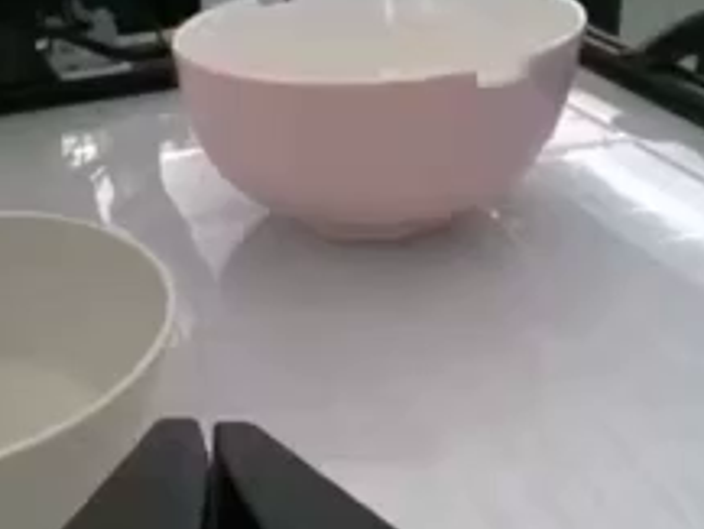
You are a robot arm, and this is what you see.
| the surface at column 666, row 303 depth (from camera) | 44 cm |
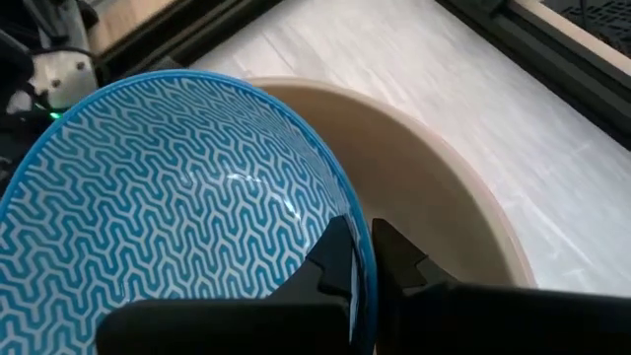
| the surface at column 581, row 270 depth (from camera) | 16 cm |
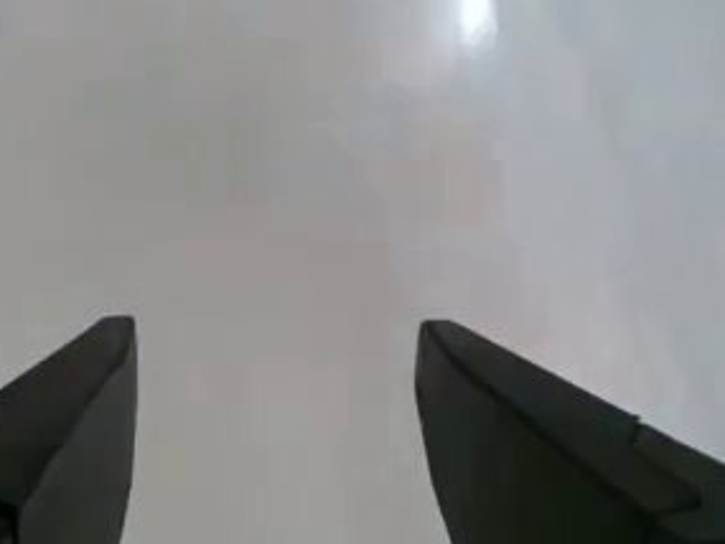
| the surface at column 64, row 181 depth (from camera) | 25 cm |
